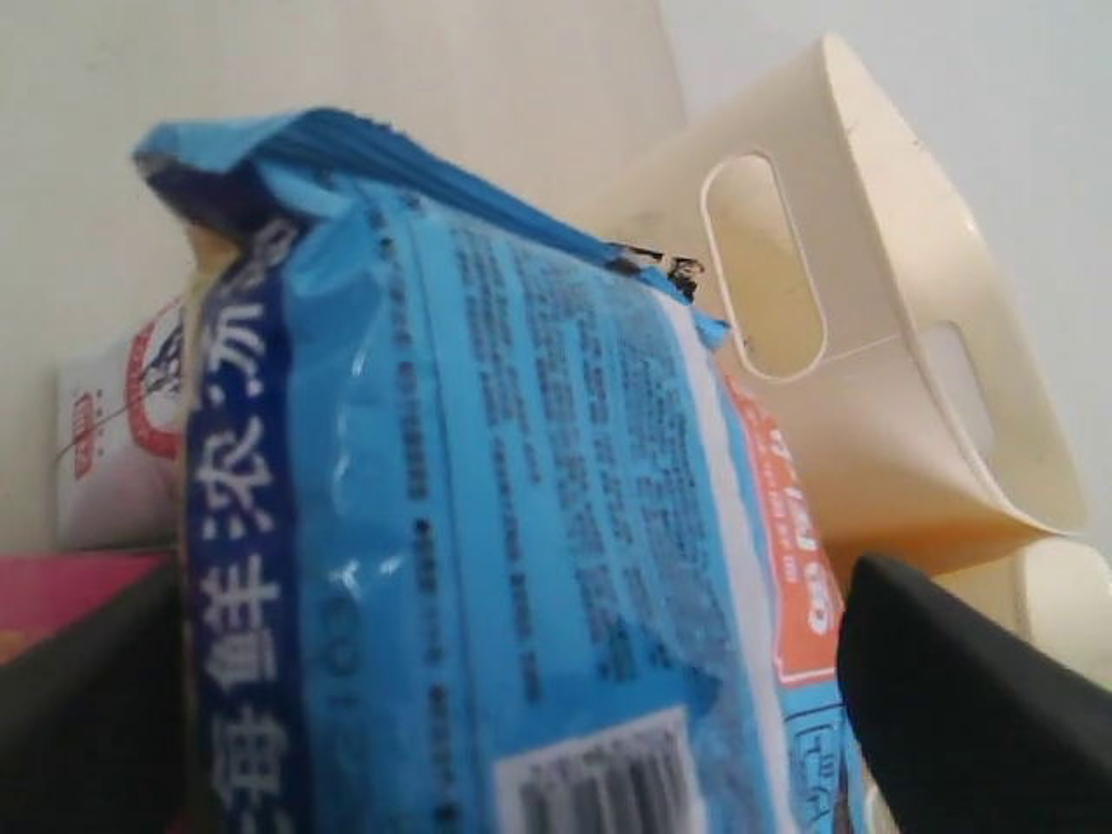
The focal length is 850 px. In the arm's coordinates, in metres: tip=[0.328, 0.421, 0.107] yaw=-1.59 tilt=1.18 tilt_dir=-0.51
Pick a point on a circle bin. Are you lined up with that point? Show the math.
Circle bin: at (852, 277)
Going straight down, the gripper lands at: (549, 609)
Gap right in the picture ≈ 0.118 m
Gap up in the picture ≈ 0.132 m
Picture right, in the arm's axes = (cos(yaw), sin(yaw)) = (cos(-1.59), sin(-1.59)) = (-0.019, -1.000)
Picture up, in the arm's axes = (-sin(yaw), cos(yaw)) = (1.000, -0.019)
Move = gap right × picture right + gap up × picture up = 0.118 × (-0.019, -1.000) + 0.132 × (1.000, -0.019) = (0.130, -0.121) m
New position = tip + move = (0.328, 0.421) + (0.130, -0.121) = (0.458, 0.300) m
Length of the move = √(0.130² + (-0.121)²) = 0.178 m
Lined up (within 0.02 m)? 0.178 ≥ 0.02, so no
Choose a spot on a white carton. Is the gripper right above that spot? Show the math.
White carton: at (117, 391)
Going straight down, the gripper lands at: (549, 609)
Gap right in the picture ≈ -0.034 m
Gap up in the picture ≈ 0.055 m
Picture right, in the arm's axes = (cos(yaw), sin(yaw)) = (cos(-1.59), sin(-1.59)) = (-0.019, -1.000)
Picture up, in the arm's axes = (-sin(yaw), cos(yaw)) = (1.000, -0.019)
Move = gap right × picture right + gap up × picture up = -0.034 × (-0.019, -1.000) + 0.055 × (1.000, -0.019) = (0.056, 0.033) m
New position = tip + move = (0.328, 0.421) + (0.056, 0.033) = (0.384, 0.454) m
Length of the move = √(0.056² + 0.033²) = 0.065 m
Lined up (within 0.02 m)? 0.065 ≥ 0.02, so no
